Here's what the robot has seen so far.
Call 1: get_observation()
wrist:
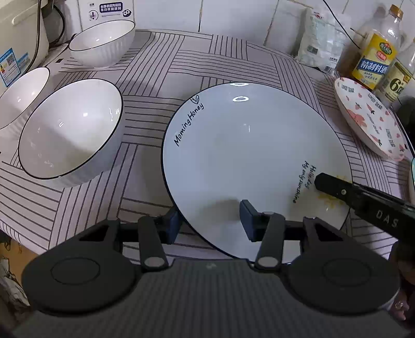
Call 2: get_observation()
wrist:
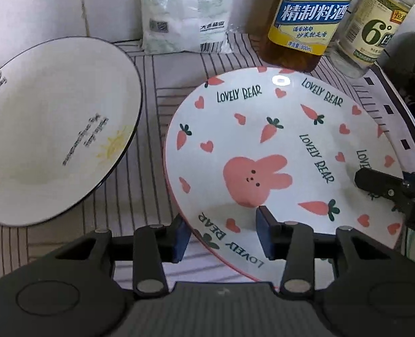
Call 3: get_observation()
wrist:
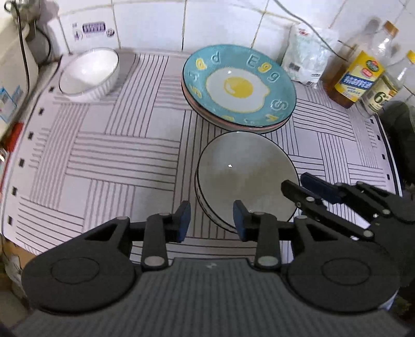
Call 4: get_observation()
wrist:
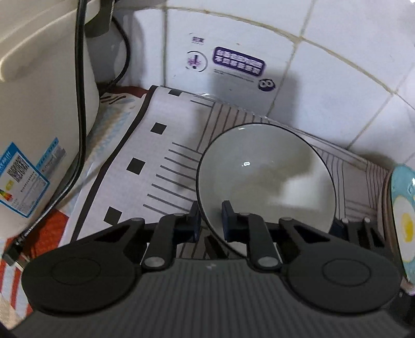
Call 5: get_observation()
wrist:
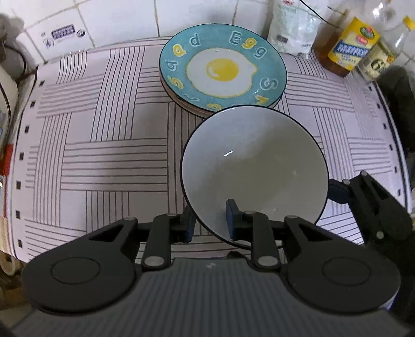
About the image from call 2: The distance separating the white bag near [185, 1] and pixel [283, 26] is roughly 100 mm.
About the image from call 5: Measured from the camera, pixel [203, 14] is 274 mm away.
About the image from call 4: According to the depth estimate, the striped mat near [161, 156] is 197 mm from the camera.
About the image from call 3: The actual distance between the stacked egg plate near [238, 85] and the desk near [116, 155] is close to 235 mm.
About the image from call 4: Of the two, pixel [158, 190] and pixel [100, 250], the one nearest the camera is pixel [100, 250].
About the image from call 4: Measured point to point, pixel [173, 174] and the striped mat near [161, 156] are 24 mm apart.
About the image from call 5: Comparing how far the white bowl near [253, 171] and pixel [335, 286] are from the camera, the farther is the white bowl near [253, 171].
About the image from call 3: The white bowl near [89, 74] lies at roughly 283 mm from the camera.
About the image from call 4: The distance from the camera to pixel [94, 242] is 67 mm.
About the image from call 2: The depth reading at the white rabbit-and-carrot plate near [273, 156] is 200 mm.
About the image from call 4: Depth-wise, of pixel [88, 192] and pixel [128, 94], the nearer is pixel [88, 192].
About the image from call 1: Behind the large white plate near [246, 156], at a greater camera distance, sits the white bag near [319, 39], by 74 mm.
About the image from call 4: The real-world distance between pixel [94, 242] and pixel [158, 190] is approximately 113 mm.
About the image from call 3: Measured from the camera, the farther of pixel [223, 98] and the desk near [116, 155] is pixel [223, 98].
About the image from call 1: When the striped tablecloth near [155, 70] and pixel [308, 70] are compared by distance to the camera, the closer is the striped tablecloth near [155, 70].
